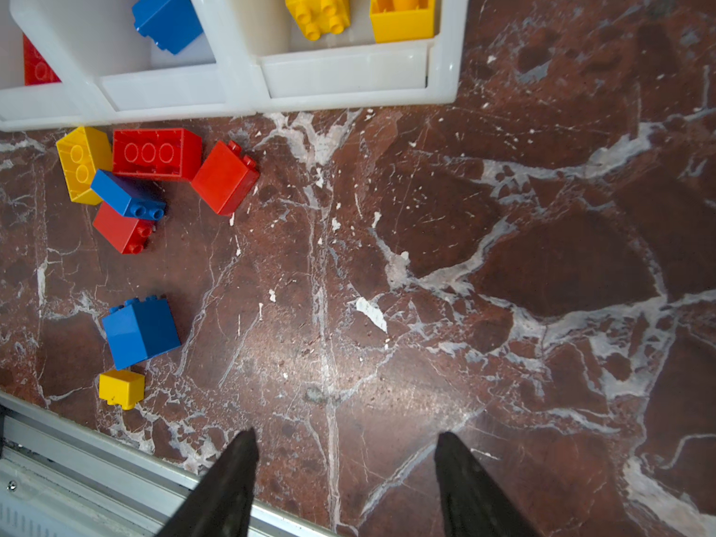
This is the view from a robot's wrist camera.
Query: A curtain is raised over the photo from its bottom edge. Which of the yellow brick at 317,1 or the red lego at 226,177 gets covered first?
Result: the red lego
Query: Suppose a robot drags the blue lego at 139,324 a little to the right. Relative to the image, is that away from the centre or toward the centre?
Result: toward the centre
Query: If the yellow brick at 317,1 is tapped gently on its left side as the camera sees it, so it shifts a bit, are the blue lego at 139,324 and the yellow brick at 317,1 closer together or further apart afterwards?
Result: further apart
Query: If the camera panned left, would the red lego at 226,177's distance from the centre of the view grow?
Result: no
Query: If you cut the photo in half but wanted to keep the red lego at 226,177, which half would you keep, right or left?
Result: left
